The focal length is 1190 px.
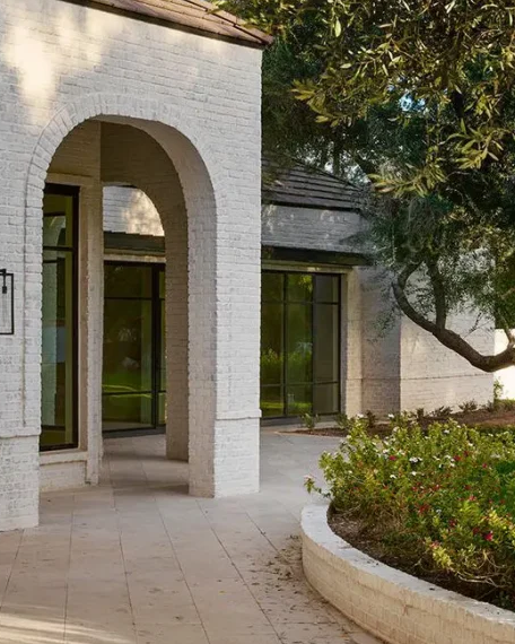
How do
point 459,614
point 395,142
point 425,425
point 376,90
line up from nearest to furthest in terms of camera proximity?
point 459,614 < point 376,90 < point 395,142 < point 425,425

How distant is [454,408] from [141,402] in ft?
24.3

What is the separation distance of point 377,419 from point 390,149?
22.0ft

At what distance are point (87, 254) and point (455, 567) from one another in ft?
26.4

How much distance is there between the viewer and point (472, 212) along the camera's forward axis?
17588 mm

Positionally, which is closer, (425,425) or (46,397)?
(46,397)

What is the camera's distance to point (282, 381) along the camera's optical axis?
22.9 m

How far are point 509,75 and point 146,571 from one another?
15.7ft

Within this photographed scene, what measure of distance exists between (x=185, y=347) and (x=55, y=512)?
4354 millimetres

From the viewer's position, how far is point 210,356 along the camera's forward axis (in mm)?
13016

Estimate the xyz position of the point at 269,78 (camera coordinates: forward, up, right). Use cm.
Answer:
(1858, 380, 19)

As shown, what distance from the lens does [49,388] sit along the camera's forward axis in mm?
13979

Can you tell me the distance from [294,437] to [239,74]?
8.05 meters

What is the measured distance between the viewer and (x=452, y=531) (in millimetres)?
7522

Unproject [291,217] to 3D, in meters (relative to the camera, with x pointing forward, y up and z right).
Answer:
(21.91, 1.92, 0.63)

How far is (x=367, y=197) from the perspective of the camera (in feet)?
71.0

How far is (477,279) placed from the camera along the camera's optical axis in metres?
20.4

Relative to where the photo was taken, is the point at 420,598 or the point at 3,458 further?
the point at 3,458

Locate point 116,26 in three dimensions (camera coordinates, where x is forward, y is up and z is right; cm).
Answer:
(1213, 302, -144)

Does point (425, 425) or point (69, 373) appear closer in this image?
point (69, 373)

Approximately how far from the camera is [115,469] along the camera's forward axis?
15.4 metres

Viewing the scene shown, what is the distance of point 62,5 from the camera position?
11.7m

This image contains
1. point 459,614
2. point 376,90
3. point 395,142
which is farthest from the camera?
point 395,142
